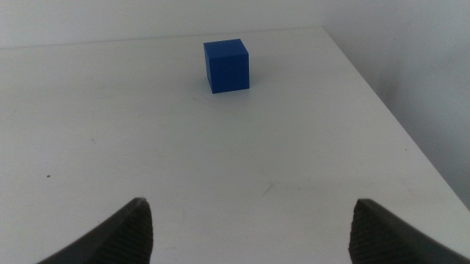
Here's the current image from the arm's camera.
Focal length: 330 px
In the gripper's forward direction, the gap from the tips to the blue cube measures 13 inches.
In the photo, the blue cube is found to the left of the gripper.
